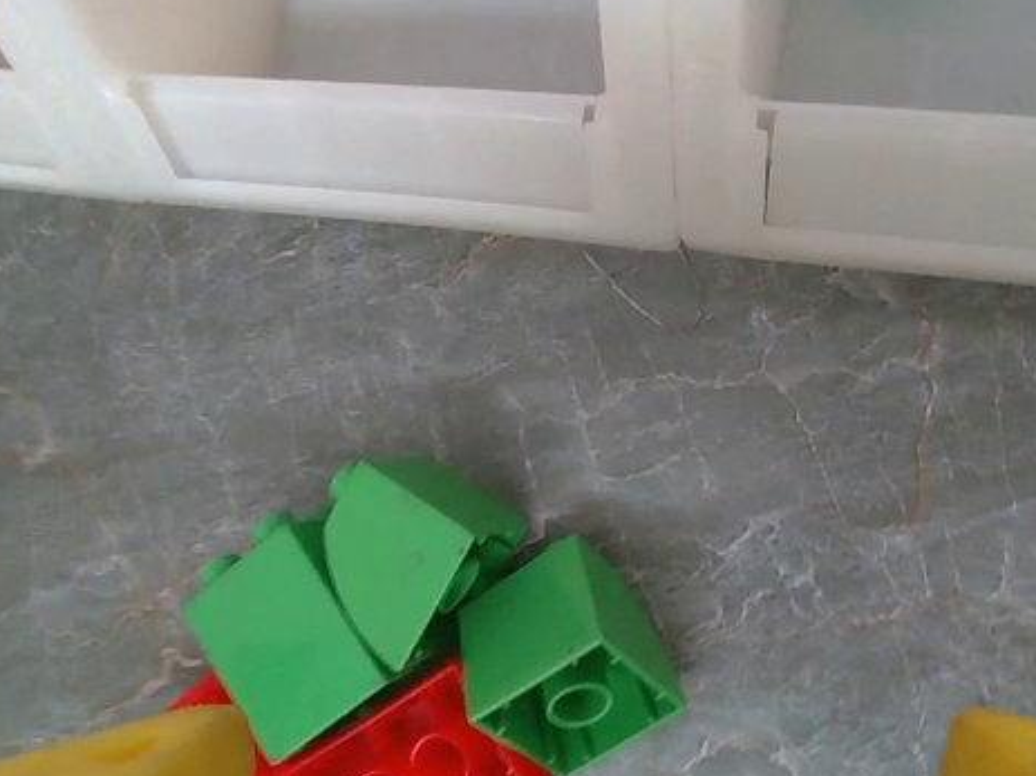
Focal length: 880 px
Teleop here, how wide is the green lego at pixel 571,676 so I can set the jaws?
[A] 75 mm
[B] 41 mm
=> [B] 41 mm
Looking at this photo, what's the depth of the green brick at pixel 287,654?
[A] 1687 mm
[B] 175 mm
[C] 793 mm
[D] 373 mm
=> [B] 175 mm
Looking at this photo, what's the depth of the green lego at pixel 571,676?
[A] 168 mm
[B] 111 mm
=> [A] 168 mm
